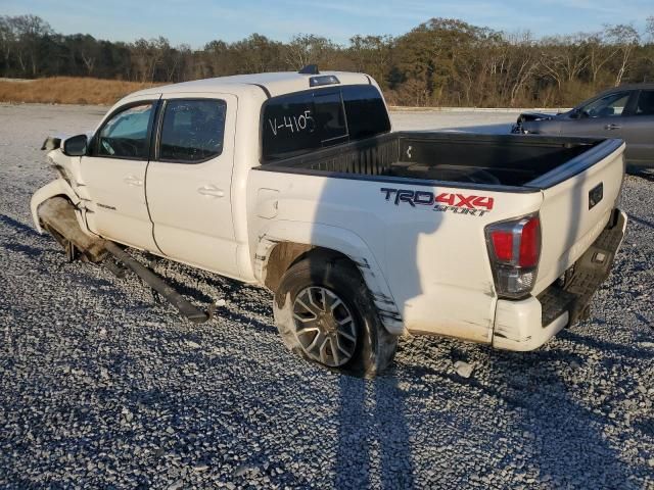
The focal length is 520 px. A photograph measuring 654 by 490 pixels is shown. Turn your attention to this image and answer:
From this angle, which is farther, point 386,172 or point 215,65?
point 215,65

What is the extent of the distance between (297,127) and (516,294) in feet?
7.10

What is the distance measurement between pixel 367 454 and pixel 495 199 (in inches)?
59.7

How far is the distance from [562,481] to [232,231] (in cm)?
260

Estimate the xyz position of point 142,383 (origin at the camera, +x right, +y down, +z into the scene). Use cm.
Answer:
(-126, 94, 356)

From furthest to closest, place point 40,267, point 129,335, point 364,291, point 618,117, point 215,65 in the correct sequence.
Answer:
point 215,65 > point 618,117 > point 40,267 > point 129,335 > point 364,291

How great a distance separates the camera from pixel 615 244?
387 centimetres

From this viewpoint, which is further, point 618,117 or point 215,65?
point 215,65

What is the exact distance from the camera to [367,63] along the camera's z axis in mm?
40812

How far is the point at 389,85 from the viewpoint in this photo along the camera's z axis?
38438 millimetres

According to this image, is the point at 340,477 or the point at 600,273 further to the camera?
the point at 600,273

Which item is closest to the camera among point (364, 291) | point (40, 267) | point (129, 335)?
point (364, 291)

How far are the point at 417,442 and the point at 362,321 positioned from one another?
80 cm

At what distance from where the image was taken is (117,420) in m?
3.17

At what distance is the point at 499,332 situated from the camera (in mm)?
2850

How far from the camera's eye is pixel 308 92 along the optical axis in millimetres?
4227

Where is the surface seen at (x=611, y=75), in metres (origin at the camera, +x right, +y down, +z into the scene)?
(18.02, -10.77, 33.09)

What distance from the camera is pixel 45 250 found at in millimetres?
6262

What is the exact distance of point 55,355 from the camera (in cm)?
393

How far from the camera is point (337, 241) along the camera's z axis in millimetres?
3229

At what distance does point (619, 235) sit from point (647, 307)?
0.96m

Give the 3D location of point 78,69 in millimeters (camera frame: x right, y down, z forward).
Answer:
(-29976, -21113, 62969)

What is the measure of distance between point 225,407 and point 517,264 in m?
1.95
